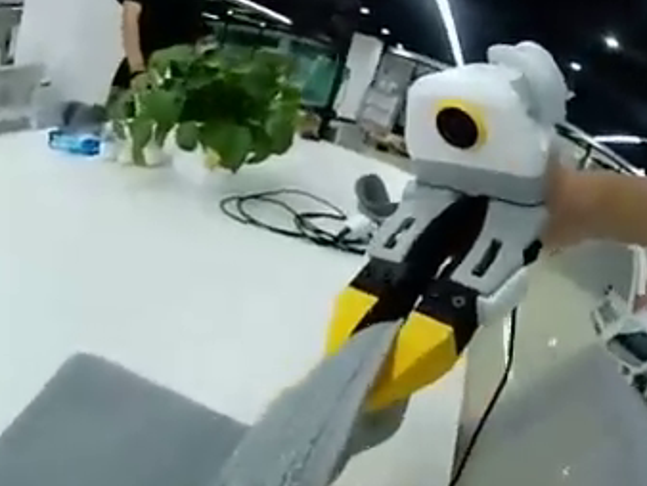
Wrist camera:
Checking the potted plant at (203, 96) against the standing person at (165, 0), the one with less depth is the potted plant.
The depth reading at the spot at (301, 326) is 45 cm.
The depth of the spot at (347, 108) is 684 cm.
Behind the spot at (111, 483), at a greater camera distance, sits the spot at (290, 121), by 53 cm.
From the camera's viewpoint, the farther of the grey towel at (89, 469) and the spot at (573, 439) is the spot at (573, 439).
